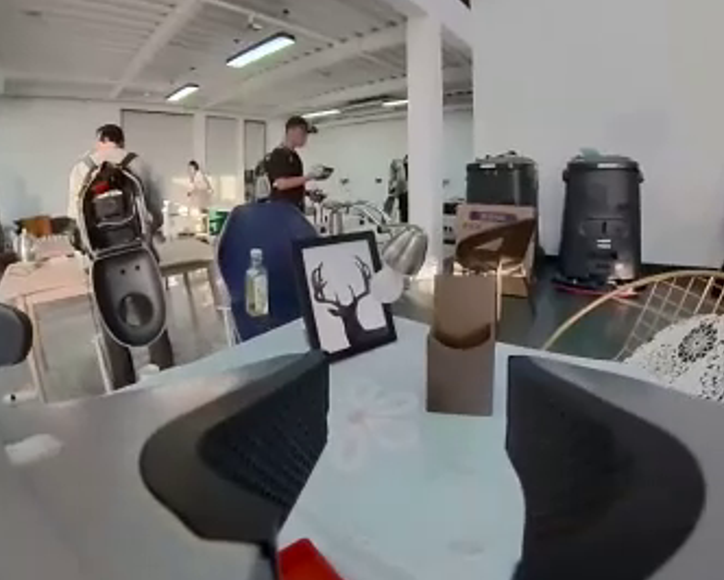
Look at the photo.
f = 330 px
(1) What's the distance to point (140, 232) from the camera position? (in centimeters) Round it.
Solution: 144
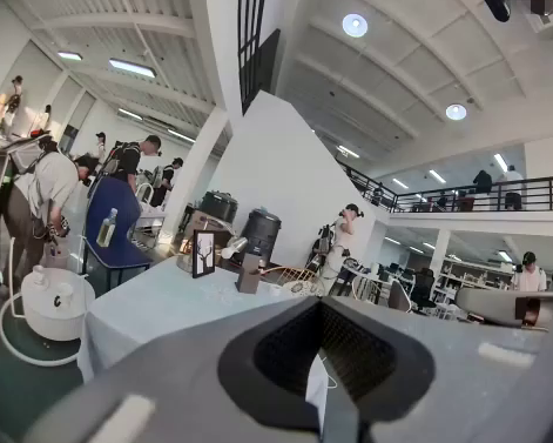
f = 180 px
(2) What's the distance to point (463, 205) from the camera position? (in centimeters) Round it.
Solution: 306
